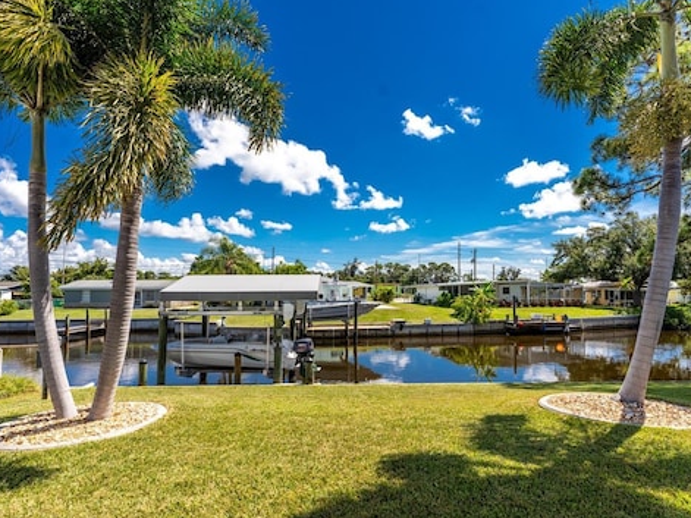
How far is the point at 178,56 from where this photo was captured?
603cm

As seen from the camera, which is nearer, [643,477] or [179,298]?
[643,477]

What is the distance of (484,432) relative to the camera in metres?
5.06

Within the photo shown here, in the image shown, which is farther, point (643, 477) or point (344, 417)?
point (344, 417)

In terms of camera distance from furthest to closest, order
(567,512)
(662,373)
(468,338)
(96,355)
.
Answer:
(468,338) → (96,355) → (662,373) → (567,512)

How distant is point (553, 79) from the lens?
679 centimetres

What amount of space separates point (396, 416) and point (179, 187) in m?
5.36

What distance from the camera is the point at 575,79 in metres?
6.78

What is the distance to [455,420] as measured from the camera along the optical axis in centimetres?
556

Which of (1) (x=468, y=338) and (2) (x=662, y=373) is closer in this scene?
(2) (x=662, y=373)

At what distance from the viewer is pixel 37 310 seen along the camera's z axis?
17.7 feet

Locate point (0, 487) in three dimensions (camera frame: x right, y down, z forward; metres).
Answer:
(-3.11, 2.08, 3.75)

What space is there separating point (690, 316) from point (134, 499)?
3496 centimetres

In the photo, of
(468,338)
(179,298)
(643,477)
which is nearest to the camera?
(643,477)

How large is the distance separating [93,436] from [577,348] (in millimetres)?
23606

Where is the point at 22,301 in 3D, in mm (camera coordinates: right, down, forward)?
(-34194, 4607, 44611)

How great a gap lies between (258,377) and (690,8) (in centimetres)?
1410

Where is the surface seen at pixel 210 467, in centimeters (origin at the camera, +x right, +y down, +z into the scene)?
(-135, 210, 411)

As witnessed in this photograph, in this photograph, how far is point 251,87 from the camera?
20.1ft

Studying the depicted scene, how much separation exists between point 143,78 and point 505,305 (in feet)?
139

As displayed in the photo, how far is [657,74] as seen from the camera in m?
7.21

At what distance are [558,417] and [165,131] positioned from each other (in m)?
6.22

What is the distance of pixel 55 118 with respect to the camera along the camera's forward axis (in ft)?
22.1
